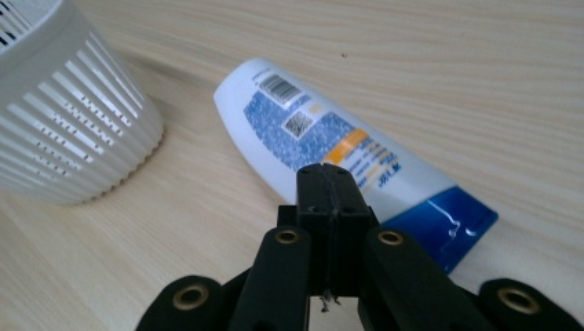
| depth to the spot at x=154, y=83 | 268 mm. |
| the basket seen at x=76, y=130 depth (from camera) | 168 mm. |
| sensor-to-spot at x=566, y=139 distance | 160 mm. |
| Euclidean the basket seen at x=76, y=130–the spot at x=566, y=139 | 270 mm. |
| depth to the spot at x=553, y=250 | 135 mm. |
